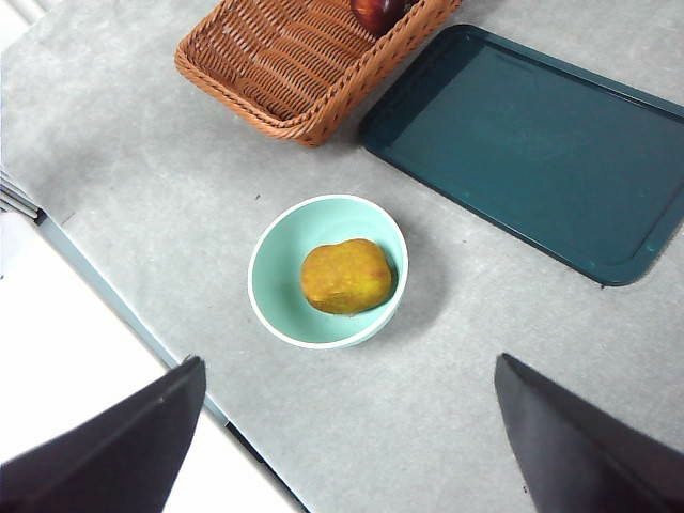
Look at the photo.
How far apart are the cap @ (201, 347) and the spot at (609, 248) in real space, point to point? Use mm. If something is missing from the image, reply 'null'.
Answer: null
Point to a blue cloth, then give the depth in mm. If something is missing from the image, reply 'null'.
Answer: null
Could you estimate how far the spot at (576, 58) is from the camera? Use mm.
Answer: About 433 millimeters.
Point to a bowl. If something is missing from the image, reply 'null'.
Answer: (267, 310)
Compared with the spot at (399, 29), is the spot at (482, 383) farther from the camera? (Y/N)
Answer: N.
